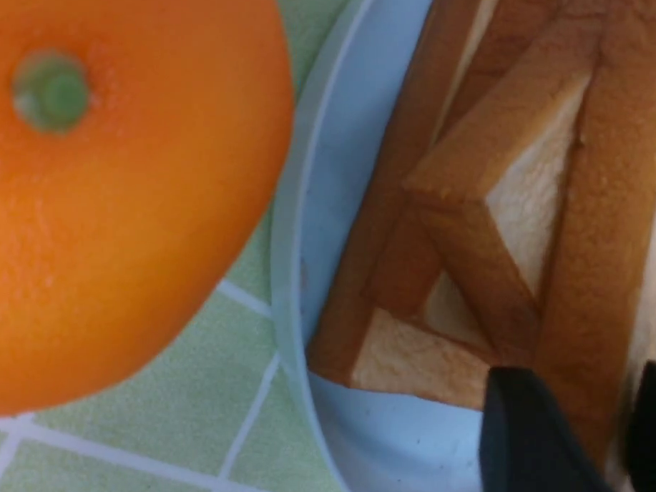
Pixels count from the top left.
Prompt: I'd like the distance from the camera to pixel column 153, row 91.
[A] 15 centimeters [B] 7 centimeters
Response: [B]

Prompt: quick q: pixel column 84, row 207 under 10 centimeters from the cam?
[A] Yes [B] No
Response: [A]

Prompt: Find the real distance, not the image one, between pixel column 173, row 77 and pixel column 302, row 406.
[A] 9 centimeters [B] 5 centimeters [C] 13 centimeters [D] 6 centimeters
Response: [A]

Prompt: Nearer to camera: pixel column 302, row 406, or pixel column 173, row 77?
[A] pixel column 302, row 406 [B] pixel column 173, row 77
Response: [B]

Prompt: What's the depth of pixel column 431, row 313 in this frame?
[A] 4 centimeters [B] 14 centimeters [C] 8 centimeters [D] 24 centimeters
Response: [B]

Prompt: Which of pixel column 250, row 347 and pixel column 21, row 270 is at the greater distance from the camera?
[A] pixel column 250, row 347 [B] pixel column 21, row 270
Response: [A]

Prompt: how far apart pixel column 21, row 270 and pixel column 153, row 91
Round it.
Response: 2 centimeters.

